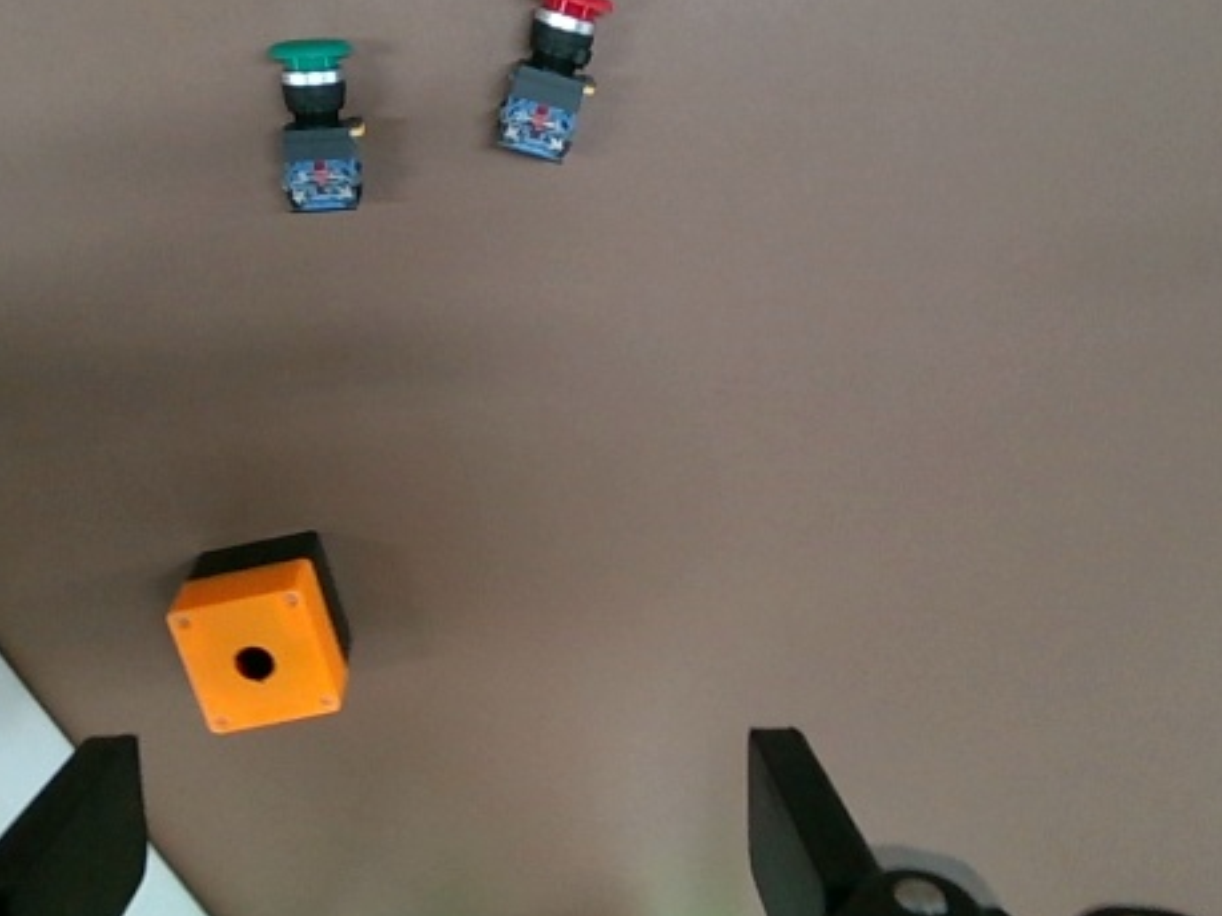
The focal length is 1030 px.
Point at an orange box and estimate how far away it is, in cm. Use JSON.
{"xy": [256, 621], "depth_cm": 52.9}
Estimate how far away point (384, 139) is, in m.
0.508
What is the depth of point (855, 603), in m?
0.605
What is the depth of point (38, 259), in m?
0.525
